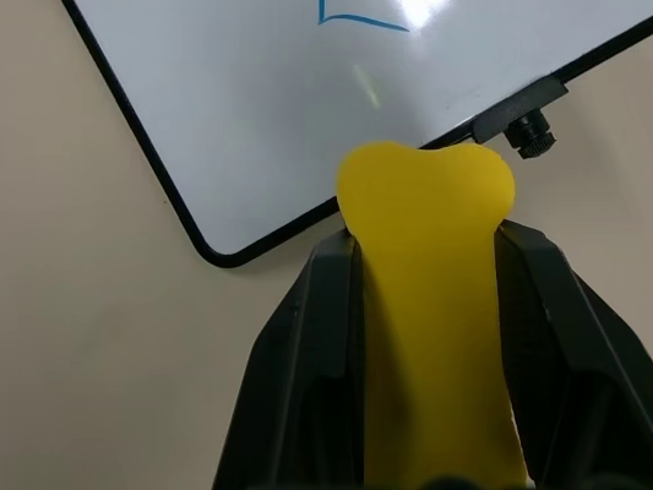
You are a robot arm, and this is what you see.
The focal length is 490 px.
[INFO] breadth of the small black knob seen at (x=528, y=136): 1.3 cm.
[INFO] camera-to-small black knob seen at (x=528, y=136) distance: 15.9 cm.
